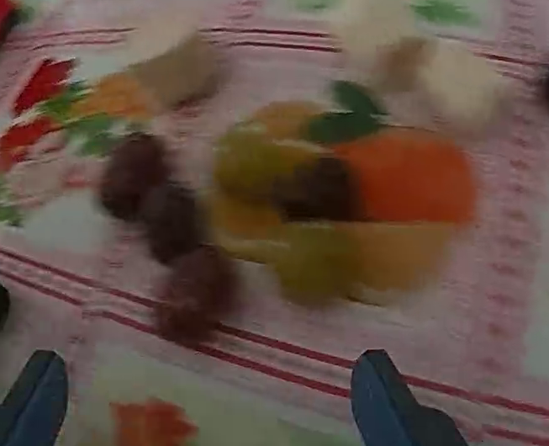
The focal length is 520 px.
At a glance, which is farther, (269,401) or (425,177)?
(425,177)

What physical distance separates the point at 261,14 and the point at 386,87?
72 millimetres

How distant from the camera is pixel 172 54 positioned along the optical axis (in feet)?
0.573

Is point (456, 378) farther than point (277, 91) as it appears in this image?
No

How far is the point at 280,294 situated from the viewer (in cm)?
15.1

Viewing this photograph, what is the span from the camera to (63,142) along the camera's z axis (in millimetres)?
204

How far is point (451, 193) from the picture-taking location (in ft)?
0.507

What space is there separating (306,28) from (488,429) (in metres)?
0.164

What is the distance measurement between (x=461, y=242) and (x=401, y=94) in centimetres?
6.0

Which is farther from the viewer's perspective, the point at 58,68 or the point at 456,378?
the point at 58,68

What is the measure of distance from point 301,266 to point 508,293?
0.197ft

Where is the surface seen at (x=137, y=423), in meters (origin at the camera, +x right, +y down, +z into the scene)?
(-0.039, 0.058, 0.138)

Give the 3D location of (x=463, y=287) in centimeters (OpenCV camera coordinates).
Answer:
(5.4, 1.8, 13.9)

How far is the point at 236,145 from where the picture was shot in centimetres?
15.8

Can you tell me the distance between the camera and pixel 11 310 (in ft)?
0.547

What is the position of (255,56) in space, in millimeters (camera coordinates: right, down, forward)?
(-7, -67, 202)

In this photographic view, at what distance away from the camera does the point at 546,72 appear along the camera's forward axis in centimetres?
15.2

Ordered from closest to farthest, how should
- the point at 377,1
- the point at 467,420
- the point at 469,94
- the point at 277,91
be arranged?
the point at 467,420 < the point at 469,94 < the point at 377,1 < the point at 277,91

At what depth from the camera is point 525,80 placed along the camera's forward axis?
0.169m

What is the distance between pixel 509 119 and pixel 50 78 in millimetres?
205

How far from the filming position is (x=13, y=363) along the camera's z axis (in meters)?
0.156

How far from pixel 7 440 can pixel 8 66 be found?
0.237 meters

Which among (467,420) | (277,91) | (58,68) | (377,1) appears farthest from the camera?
(58,68)
